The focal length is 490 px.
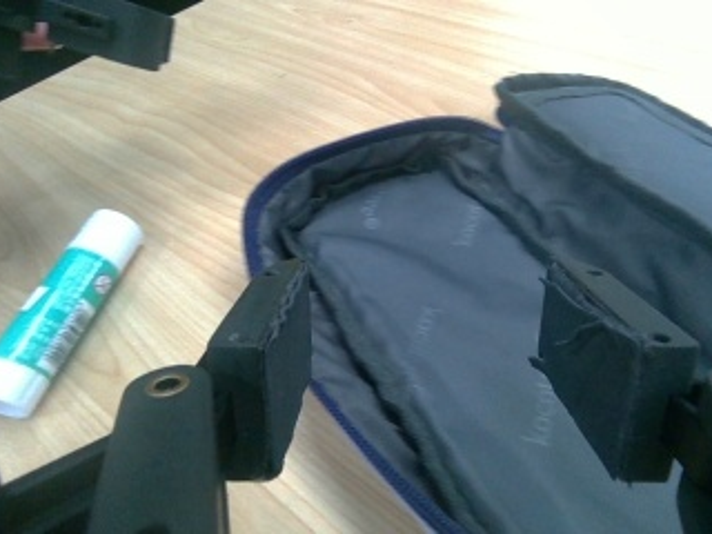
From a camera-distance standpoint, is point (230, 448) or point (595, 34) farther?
point (595, 34)

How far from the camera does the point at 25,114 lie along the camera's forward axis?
1.228 feet

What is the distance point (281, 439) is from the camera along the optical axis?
7.8 cm

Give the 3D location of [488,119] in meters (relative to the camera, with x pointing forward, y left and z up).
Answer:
(0.287, -0.080, 0.090)

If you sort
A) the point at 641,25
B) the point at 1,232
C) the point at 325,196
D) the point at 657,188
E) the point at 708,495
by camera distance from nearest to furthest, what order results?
the point at 708,495 → the point at 657,188 → the point at 325,196 → the point at 1,232 → the point at 641,25

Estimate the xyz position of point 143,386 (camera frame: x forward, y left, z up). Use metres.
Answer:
(0.069, 0.029, -0.017)

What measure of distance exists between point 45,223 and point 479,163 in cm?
24.4

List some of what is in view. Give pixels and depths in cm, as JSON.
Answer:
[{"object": "open pouch", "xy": [450, 290], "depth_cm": 20.1}]

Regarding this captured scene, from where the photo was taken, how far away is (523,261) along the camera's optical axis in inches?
8.13

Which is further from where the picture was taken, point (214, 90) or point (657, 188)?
point (214, 90)

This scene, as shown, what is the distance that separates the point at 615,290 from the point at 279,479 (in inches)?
5.21

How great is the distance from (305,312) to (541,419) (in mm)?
107

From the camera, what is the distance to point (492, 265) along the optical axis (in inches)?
8.16

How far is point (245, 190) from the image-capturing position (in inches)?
10.92

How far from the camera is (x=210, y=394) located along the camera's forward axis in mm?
66

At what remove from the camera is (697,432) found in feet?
0.199

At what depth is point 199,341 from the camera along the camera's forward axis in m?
0.214

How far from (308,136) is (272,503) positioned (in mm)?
212
